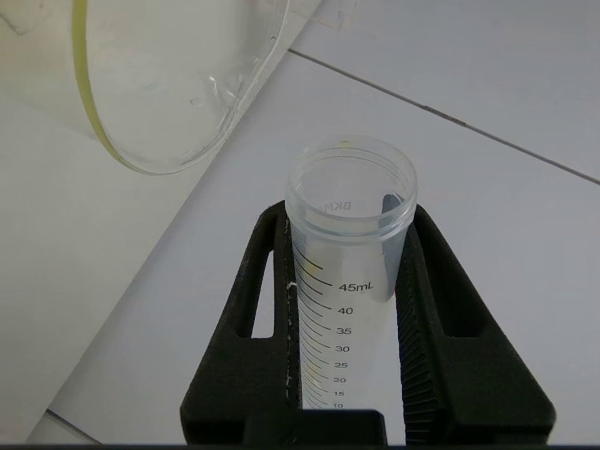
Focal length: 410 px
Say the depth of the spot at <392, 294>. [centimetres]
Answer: approx. 16.5 cm
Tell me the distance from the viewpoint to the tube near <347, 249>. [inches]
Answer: approx. 5.6 in
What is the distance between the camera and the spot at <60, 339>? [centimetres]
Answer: approx. 28.7 cm
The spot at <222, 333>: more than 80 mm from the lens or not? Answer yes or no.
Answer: yes
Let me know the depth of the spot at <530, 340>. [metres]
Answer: approx. 0.331 m
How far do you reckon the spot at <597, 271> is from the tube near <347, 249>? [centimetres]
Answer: approx. 32.3 cm
